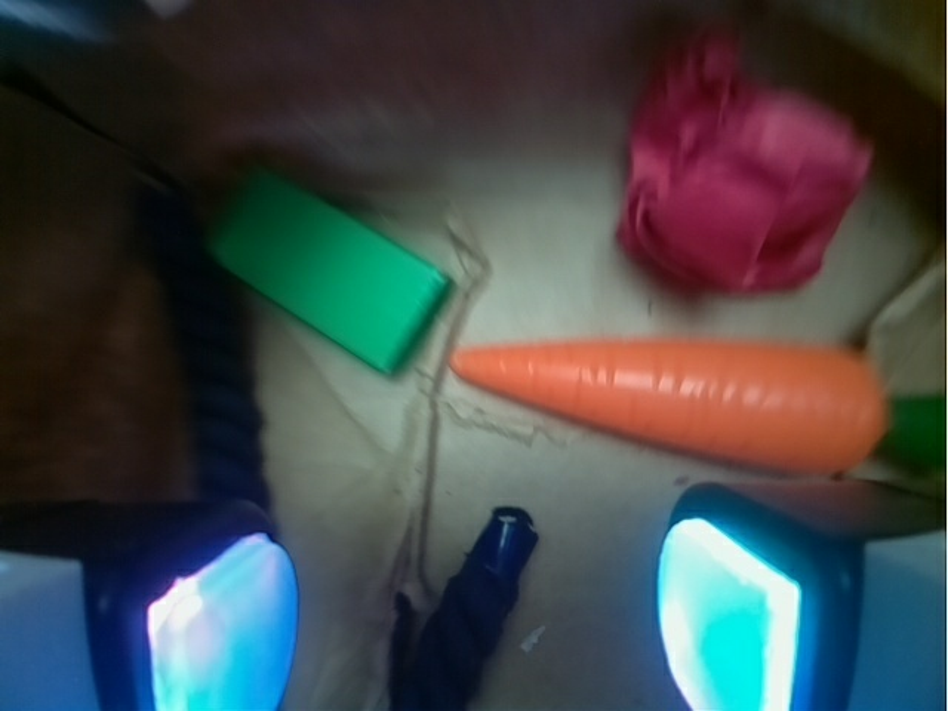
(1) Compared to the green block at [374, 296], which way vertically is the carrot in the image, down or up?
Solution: Down
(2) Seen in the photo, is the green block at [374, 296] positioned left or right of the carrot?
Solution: Left
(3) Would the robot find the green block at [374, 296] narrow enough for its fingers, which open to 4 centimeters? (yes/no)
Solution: Yes
